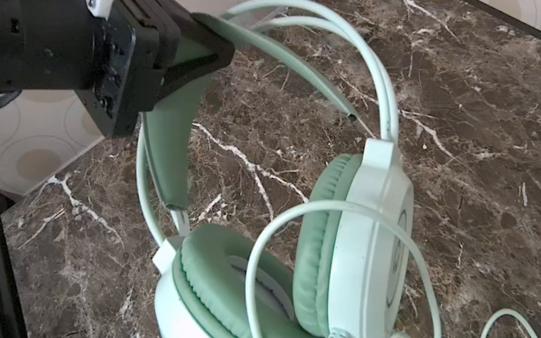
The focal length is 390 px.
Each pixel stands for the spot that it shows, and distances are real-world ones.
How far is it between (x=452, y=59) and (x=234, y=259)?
41.6cm

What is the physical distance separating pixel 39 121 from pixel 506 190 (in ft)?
2.15

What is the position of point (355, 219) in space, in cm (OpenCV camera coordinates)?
(4.2, 2.2, 18.2)

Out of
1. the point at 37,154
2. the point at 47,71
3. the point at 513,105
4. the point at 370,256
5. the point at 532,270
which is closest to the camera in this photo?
the point at 370,256

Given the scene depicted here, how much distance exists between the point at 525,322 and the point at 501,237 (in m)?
0.08

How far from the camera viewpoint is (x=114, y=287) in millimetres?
499

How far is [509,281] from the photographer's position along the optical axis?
34.1 centimetres

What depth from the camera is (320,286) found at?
0.19 metres

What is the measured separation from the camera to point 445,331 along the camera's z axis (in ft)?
1.12

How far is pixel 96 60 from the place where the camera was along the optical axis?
223 mm

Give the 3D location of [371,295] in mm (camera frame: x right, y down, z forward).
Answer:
(49, 56, 180)

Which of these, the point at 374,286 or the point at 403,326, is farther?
the point at 403,326

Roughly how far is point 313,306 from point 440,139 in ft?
1.06

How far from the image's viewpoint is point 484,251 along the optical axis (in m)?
0.36

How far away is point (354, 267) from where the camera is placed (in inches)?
7.03

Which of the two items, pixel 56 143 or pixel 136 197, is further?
pixel 56 143

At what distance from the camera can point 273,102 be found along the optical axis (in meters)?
0.56

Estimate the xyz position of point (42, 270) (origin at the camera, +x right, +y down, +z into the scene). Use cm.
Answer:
(-27.8, 11.8, 55.0)

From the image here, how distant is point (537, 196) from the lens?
36.6 cm

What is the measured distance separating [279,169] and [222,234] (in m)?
0.27

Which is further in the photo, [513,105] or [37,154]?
[37,154]

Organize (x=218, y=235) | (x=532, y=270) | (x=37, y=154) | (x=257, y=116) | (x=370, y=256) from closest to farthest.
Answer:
(x=370, y=256) → (x=218, y=235) → (x=532, y=270) → (x=257, y=116) → (x=37, y=154)

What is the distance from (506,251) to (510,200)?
0.05m
